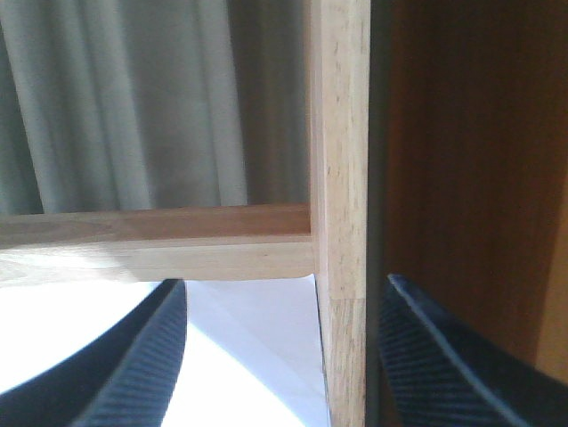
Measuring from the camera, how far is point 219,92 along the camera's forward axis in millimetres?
539

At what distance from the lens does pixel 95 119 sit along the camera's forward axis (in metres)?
0.553

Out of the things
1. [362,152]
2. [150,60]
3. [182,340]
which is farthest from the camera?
[150,60]

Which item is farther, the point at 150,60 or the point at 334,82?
the point at 150,60

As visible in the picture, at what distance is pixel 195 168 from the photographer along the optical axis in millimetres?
581

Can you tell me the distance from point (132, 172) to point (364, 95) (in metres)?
0.486

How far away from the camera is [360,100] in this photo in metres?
0.147

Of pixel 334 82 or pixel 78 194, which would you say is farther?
pixel 78 194

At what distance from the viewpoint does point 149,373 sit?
0.287 ft

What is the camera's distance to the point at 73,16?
20.05 inches

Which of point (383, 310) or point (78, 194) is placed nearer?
point (383, 310)

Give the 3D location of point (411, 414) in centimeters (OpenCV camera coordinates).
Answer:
(2.7, 4.2, 9.5)

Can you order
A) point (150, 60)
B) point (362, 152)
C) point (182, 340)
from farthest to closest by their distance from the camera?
point (150, 60), point (362, 152), point (182, 340)

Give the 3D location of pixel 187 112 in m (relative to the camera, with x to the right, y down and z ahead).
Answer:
(-0.121, -0.126, 0.552)

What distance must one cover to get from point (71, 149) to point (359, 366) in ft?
1.649

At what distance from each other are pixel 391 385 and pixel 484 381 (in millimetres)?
43

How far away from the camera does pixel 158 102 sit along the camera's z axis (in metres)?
0.545

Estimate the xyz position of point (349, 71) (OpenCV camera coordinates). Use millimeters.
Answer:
(21, -46, 144)

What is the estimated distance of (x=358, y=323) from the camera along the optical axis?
0.602 ft

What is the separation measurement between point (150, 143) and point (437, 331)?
52.9 centimetres

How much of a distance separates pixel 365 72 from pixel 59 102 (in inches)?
19.87

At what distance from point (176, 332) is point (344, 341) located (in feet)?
0.323

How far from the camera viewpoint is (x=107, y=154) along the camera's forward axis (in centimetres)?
57.1
